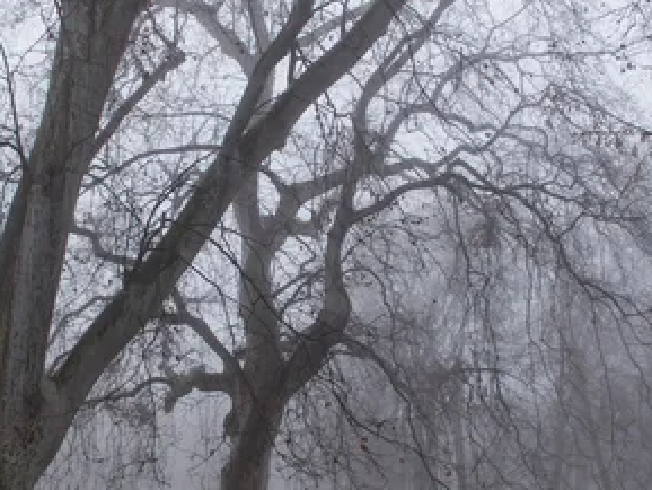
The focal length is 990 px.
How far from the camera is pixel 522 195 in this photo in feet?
48.0

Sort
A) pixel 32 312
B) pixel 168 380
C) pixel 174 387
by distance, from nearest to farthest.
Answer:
pixel 32 312 → pixel 168 380 → pixel 174 387

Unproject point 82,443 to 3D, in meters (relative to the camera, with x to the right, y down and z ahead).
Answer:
(-3.65, 2.98, 14.79)

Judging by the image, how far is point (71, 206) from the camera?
10982mm

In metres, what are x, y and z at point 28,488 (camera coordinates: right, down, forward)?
(-3.12, 2.55, 10.32)

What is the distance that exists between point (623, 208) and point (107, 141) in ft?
22.4

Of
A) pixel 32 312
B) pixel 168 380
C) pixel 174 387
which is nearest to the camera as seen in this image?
pixel 32 312

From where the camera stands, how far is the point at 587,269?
15.1 metres

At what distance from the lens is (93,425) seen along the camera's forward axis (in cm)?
1752

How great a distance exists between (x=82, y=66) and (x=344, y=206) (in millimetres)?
3508

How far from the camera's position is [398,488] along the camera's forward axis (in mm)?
43813

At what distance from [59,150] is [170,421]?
11.3m

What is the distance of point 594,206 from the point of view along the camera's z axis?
1309 centimetres

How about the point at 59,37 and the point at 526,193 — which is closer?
the point at 59,37

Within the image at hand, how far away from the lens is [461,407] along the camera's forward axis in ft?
47.1

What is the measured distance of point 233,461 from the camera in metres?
17.5

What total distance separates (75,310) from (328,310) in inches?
163

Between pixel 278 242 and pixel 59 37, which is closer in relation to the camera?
pixel 59 37

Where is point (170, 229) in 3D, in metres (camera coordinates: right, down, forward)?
(-1.70, -0.17, 10.91)

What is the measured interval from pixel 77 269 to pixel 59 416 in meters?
5.24

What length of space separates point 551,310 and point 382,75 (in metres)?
3.89

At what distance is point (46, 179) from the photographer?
10.6m

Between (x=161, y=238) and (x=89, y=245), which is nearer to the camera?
(x=161, y=238)
